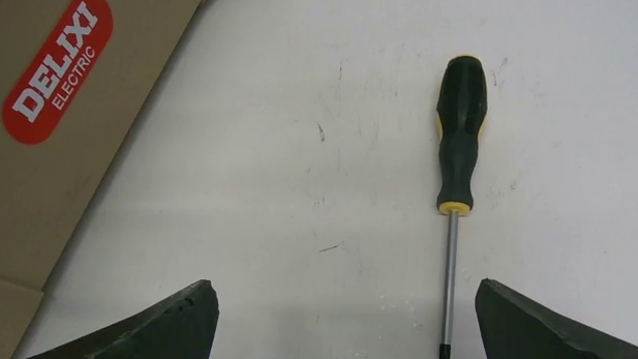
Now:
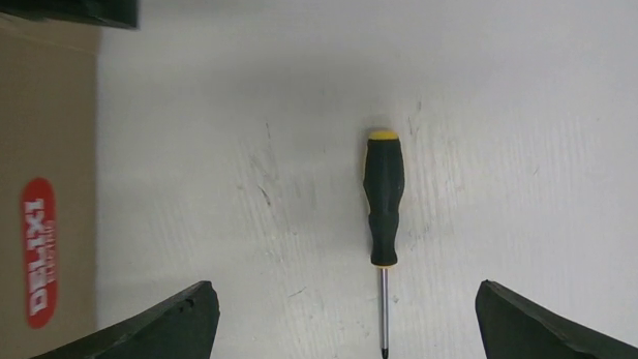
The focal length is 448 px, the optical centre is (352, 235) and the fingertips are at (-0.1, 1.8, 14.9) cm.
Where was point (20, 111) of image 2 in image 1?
out of view
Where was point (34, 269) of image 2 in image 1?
[48, 68]
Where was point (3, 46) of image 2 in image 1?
out of view
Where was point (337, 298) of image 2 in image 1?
[384, 262]
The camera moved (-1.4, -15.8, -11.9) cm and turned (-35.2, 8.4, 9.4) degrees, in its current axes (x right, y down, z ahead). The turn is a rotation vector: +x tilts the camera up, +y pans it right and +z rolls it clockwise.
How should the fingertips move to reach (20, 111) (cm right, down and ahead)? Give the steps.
Same point in image 1: out of view, so can't triangulate
Depth by eye: about 18.9 cm
Right of the camera: about -14.2 cm
Down from the camera: about -5.3 cm
Offset = (right, down, depth) - fingertips = (-14.2, -5.3, 18.9) - (-0.1, 1.8, 14.9) = (-14.1, -7.1, 4.0) cm
Would the fingertips close on that exact spot? no
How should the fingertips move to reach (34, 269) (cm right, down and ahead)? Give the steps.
Same point in image 1: (48, 68)
Lens distortion: small
Corrected for the turn = (48, 68) rotated by (35.2, -8.4, -9.4) degrees = (-398, -379)
Disparity in y = -379 - 269 = -648 px
Pixels from centre = -379 - 235 = -614 px
Depth = (focal length * move down - pixels from centre * move ahead) / disparity = (448 * (-15.8) - (-614) * (-11.9)) / (-648) = (-7078.4 - 7306.6) / (-648) = -14385 / (-648) = 22.2 cm
Right of the camera = (x - centre x) * depth / focal length = (34 - 352) * 22.2 / 448 = -15.8 cm
Down from the camera = (y - centre y) * depth / focal length = (269 - 235) * 22.2 / 448 = 1.7 cm
Offset = (right, down, depth) - fingertips = (-15.8, 1.7, 22.2) - (-0.1, 1.8, 14.9) = (-15.7, -0.1, 7.3) cm
Would the fingertips close on that exact spot? no
